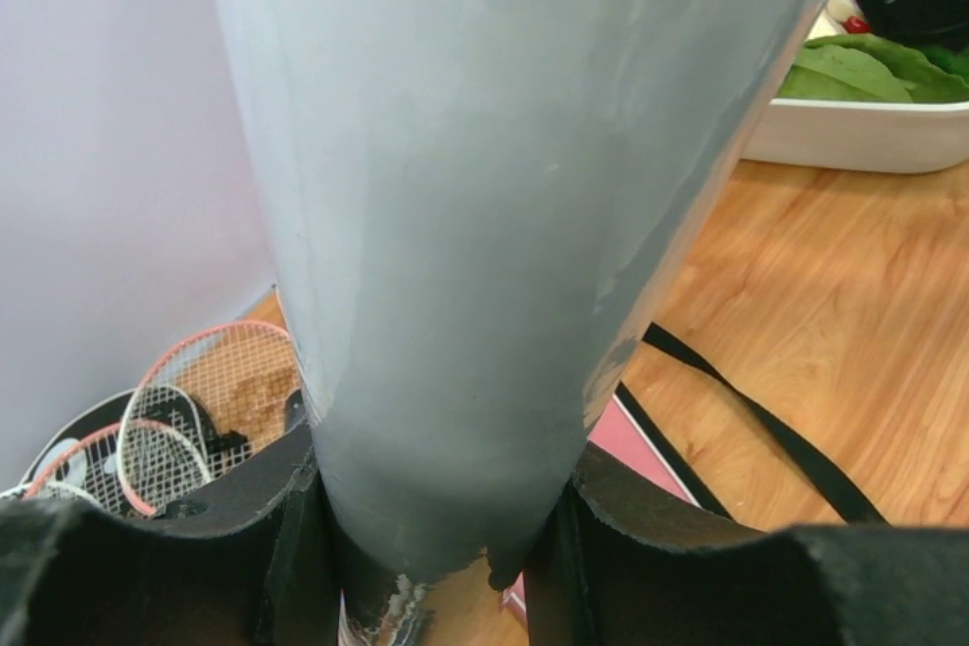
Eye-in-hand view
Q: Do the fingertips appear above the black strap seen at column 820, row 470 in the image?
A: Yes.
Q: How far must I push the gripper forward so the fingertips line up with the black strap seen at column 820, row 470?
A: 8.2 centimeters or so.
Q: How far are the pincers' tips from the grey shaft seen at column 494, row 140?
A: Looks like 10.5 centimeters.
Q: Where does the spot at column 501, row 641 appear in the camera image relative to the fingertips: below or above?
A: The spot at column 501, row 641 appears below the fingertips in the camera image.
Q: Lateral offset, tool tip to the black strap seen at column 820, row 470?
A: Just about 24.3 centimeters right.
